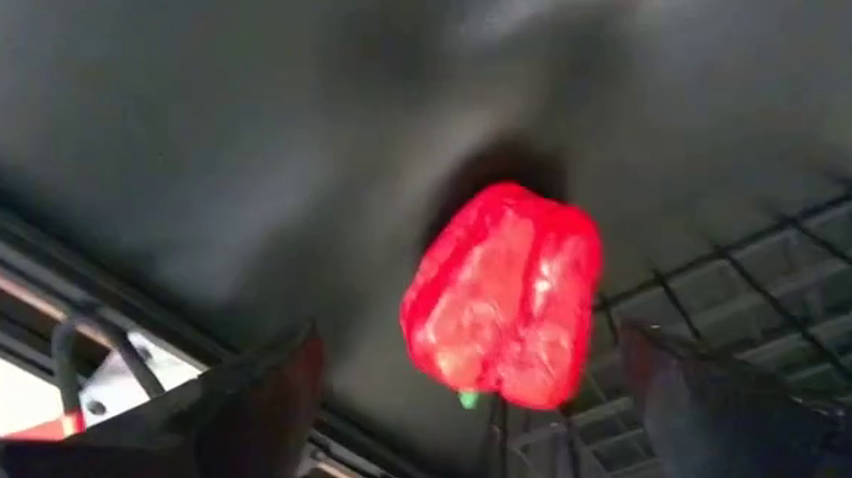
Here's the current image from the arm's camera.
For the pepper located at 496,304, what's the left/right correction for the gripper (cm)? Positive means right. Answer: 1.1
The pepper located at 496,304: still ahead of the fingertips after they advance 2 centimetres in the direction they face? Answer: Yes.
